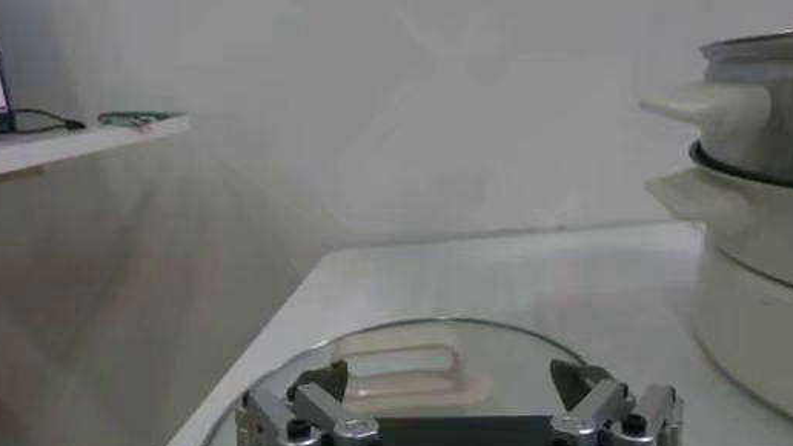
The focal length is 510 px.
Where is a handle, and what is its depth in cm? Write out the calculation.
Pixel: (724, 109)
Opposite edges: (641, 108), (770, 108)
Apparent size = 770 - 641 = 129 px
Physical size: about 7.5 cm
Depth = focal length * physical size / apparent size = 510 * 7.5 / 129 = 29.7 cm
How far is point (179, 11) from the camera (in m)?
0.65
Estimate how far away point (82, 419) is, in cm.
89.9
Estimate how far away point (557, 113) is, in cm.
63.1
